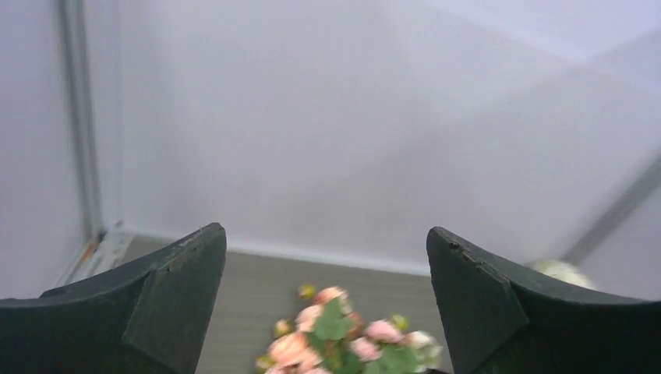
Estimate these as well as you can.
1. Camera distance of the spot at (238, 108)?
~60.2 cm
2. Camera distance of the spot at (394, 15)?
~54.5 cm
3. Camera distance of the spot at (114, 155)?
~62.2 cm
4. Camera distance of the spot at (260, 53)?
~55.4 cm
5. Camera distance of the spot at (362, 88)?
~60.8 cm
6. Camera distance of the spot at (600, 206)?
~85.6 cm
